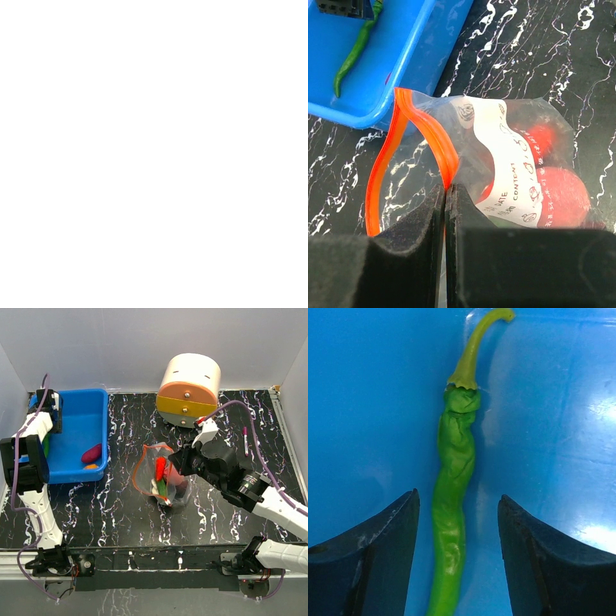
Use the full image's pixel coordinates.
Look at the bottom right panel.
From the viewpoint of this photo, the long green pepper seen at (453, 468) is seventeen centimetres away.
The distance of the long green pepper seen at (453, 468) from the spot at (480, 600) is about eleven centimetres.
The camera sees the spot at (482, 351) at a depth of seventeen centimetres.
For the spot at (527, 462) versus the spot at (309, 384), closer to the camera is the spot at (309, 384).
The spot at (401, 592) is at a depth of eleven centimetres.
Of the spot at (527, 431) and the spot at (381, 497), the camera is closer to the spot at (381, 497).
